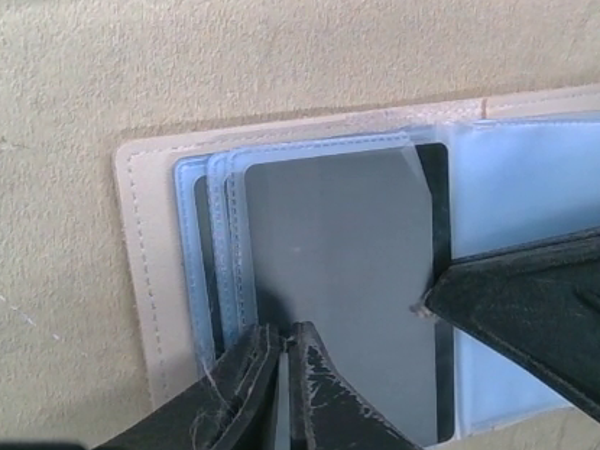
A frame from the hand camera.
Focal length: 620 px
larger camera distance the open card holder seen at 143,255 or pixel 490,15: pixel 490,15
distance from the grey card seen at 343,284 to the open card holder seen at 143,255: 5.2 cm
estimated 3D distance, pixel 490,15 to pixel 213,87: 8.4 cm
sensor-to-grey card seen at 343,284 distance: 16.4 cm
pixel 174,86 vs pixel 339,366 nearer: pixel 174,86
